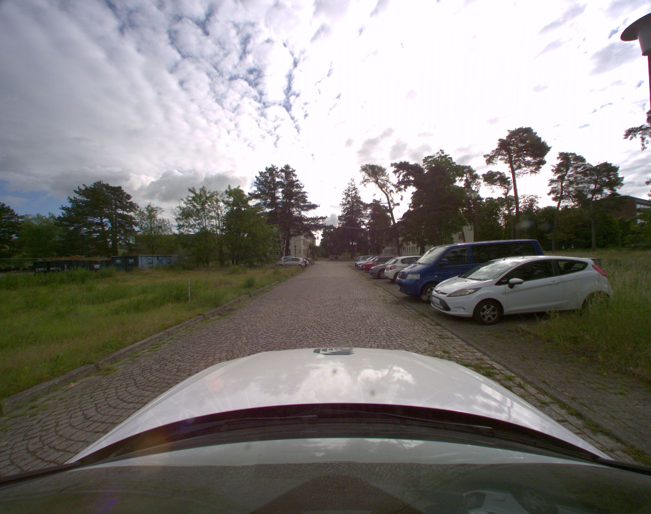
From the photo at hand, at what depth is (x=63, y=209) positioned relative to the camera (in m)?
47.0

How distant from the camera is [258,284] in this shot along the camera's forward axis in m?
12.6

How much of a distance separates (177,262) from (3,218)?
64965 millimetres

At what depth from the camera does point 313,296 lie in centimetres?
924

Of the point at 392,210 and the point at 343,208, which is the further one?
the point at 343,208

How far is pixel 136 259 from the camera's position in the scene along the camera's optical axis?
891 inches

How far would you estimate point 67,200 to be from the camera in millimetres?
47309

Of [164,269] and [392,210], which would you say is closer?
[164,269]

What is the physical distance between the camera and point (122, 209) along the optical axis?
5657 cm

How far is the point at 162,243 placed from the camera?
58.1 m

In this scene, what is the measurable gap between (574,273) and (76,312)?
40.8 feet

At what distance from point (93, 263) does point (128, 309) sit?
1096 inches

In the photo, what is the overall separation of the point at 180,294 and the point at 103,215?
2498 inches

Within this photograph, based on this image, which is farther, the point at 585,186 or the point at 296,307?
the point at 585,186

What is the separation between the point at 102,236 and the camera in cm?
4880

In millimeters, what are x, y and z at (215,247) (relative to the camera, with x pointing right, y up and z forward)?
(-13792, 989, 29198)

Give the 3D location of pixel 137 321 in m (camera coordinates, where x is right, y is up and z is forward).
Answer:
(-4.64, -1.57, 5.87)

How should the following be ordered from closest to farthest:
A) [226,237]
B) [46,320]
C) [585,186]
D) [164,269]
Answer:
[46,320] < [164,269] < [226,237] < [585,186]

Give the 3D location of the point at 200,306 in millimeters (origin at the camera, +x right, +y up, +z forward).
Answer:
(-3990, -1546, 7503)

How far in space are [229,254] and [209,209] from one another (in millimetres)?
7785

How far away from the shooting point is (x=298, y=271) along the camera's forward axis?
2510cm

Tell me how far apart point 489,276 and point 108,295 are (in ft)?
39.8

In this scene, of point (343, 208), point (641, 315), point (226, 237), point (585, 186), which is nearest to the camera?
point (641, 315)
